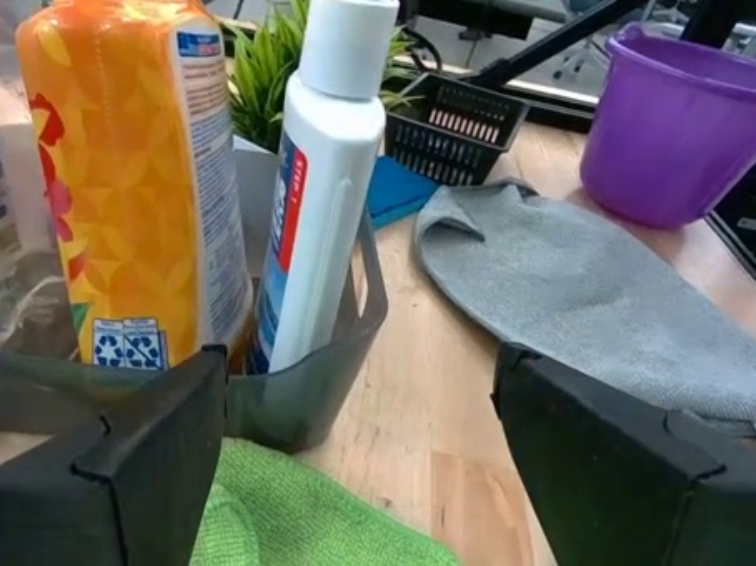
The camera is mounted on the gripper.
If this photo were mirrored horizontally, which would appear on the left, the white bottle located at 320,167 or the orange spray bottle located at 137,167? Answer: the white bottle
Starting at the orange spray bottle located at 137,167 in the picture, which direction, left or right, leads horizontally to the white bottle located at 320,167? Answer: right
